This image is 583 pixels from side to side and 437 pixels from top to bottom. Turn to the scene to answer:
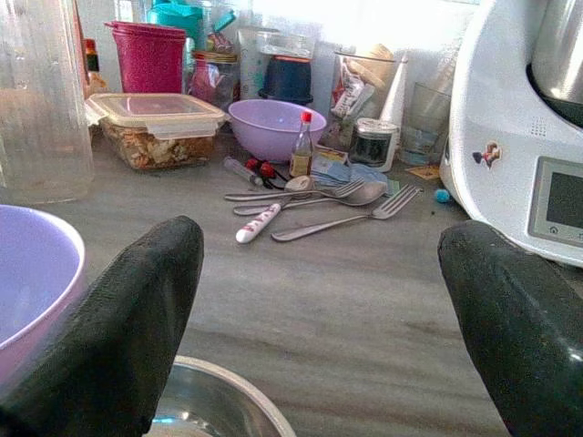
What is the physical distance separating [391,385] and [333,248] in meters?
0.147

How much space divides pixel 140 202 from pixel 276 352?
0.750 ft

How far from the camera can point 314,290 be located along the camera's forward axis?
0.281m

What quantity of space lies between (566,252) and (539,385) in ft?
1.135

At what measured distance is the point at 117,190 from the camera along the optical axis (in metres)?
0.389

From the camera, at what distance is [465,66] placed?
398 mm

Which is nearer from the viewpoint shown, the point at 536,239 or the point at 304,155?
the point at 536,239

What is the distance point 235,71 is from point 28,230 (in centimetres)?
48.6

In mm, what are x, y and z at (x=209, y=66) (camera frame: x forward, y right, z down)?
(602, -132, -241)

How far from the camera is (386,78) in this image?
555 millimetres

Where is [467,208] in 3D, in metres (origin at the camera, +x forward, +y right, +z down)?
(0.363, 0.176, -0.005)

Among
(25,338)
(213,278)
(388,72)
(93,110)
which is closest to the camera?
(25,338)

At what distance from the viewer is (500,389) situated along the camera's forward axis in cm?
7.1

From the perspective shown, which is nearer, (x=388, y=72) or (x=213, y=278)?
(x=213, y=278)

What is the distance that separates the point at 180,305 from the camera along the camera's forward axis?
0.271ft

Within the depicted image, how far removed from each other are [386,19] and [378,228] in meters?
0.387

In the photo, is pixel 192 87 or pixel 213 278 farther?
pixel 192 87

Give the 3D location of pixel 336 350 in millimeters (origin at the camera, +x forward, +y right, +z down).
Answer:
(229, 29, 86)

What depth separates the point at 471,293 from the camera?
0.081 meters

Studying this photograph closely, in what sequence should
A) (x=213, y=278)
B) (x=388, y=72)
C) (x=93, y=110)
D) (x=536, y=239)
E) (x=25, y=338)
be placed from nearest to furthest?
1. (x=25, y=338)
2. (x=213, y=278)
3. (x=536, y=239)
4. (x=93, y=110)
5. (x=388, y=72)

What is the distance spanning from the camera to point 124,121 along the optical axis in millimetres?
394

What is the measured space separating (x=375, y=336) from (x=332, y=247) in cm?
11.1

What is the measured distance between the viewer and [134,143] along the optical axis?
1.369ft
